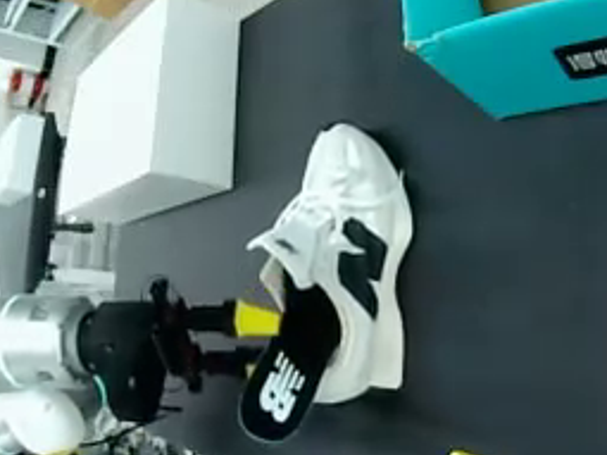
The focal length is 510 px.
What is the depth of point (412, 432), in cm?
47.5
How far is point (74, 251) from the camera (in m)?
2.927
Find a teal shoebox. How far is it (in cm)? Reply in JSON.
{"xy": [527, 65], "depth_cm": 31.8}
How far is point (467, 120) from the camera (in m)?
0.452
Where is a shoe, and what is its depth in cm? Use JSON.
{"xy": [341, 239], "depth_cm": 46.4}
